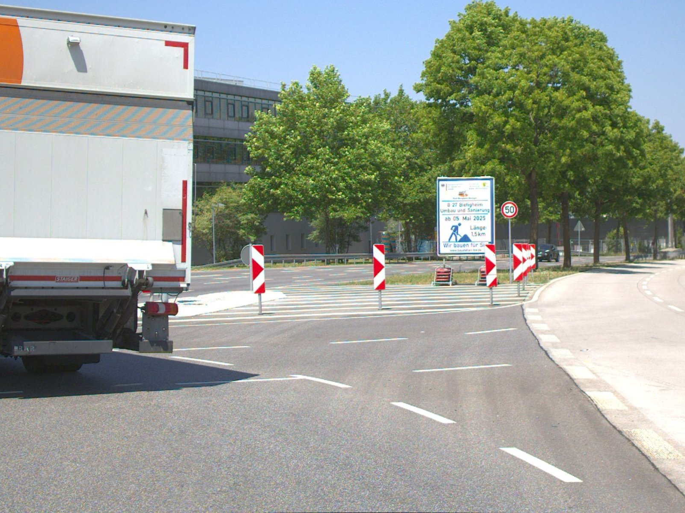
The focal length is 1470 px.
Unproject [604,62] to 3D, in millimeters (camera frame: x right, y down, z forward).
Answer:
(12822, -9428, 71500)

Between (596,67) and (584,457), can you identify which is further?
(596,67)

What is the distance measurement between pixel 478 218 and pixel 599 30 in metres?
27.0

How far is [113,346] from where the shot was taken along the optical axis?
1361 cm

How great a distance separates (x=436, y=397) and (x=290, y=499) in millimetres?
5728

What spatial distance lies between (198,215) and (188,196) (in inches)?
8.1

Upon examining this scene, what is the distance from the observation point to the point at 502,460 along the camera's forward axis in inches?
395

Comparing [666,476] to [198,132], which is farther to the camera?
[198,132]

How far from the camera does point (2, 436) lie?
11.2m

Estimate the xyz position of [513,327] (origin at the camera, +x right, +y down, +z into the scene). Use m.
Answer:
(2.95, 1.23, 25.37)

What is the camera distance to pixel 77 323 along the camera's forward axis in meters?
14.7

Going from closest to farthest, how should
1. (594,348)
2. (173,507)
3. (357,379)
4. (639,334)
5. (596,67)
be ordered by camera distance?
(173,507) → (357,379) → (594,348) → (639,334) → (596,67)

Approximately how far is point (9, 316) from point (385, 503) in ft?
19.3

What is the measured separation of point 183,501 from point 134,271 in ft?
17.9

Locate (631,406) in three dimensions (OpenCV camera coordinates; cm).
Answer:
(267, 138, 1351)

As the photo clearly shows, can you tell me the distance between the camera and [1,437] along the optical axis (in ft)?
36.2

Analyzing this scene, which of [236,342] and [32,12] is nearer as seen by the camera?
[32,12]

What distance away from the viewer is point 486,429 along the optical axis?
38.0 feet

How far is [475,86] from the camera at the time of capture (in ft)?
247

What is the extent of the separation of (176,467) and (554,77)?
202 ft

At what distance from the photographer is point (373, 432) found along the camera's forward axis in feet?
37.6

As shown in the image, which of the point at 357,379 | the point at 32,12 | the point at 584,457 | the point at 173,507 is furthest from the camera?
the point at 357,379

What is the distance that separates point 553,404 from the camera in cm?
1352
